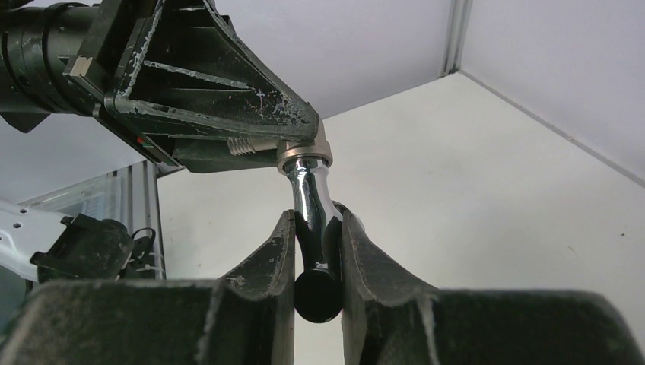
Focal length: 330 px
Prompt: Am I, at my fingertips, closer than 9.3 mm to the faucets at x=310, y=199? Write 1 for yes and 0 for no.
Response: 0

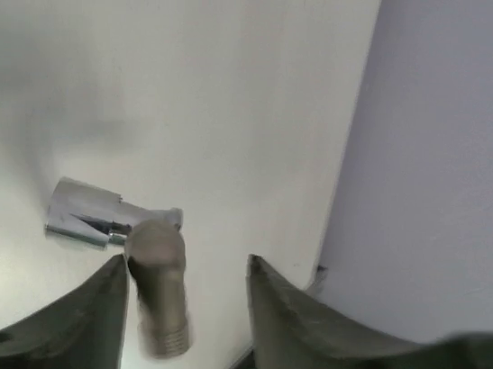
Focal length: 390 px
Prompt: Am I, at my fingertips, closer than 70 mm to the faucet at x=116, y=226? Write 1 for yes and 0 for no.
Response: 1

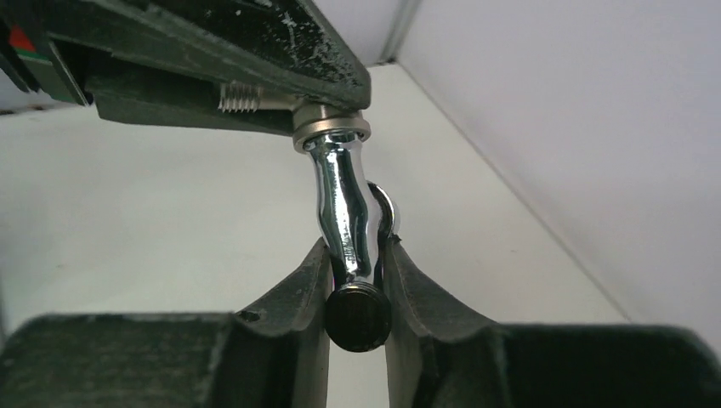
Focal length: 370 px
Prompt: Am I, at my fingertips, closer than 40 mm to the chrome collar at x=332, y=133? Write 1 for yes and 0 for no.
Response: 0

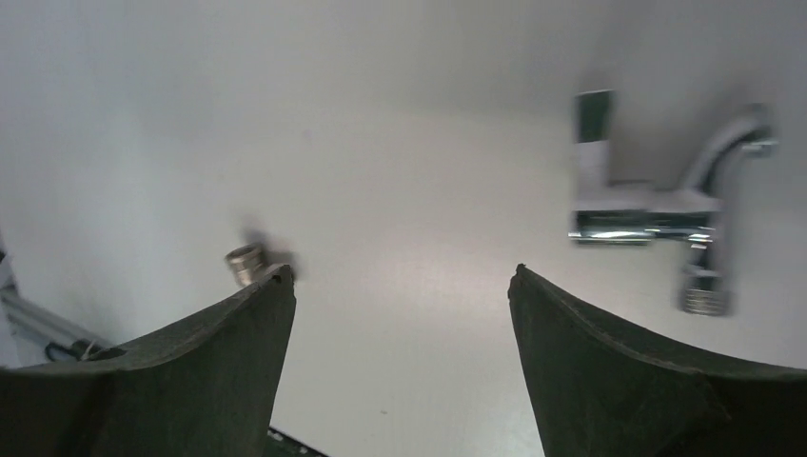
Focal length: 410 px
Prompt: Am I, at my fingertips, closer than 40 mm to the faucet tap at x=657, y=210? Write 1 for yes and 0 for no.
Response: 0

